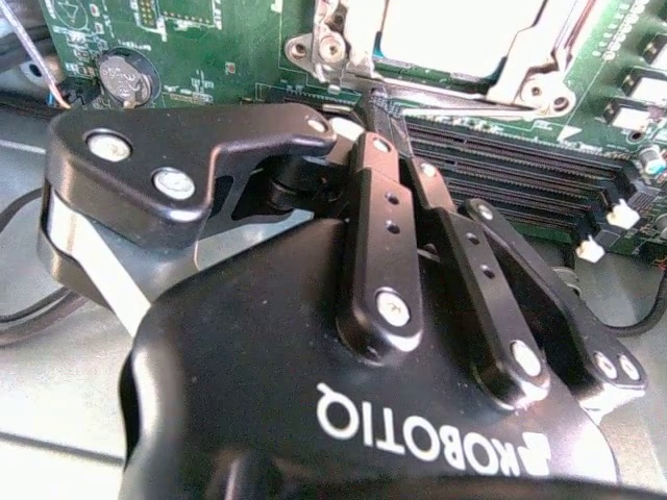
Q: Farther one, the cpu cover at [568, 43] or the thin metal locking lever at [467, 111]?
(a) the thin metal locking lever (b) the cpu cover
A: a
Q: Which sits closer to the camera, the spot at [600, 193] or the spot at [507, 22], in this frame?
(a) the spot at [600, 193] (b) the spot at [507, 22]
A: b
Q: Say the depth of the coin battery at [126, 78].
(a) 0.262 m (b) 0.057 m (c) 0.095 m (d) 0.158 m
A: d
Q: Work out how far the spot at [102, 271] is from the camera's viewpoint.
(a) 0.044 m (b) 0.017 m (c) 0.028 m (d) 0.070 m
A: d
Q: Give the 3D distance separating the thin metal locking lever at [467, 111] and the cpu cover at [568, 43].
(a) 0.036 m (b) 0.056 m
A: a
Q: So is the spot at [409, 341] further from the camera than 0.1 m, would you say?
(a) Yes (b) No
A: b
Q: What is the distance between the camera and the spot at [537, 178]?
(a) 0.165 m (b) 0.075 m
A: a
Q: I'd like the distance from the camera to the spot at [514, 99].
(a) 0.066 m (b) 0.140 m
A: b
